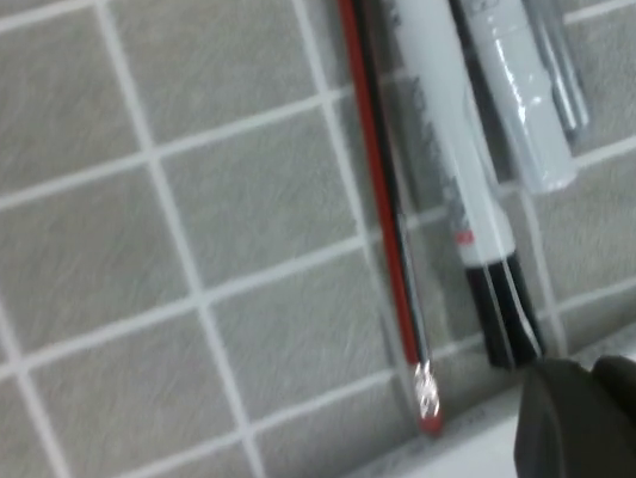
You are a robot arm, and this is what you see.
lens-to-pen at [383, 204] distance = 19.7 cm
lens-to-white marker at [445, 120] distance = 19.0 cm
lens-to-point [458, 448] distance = 19.7 cm
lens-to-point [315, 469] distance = 20.3 cm
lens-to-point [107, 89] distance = 18.2 cm
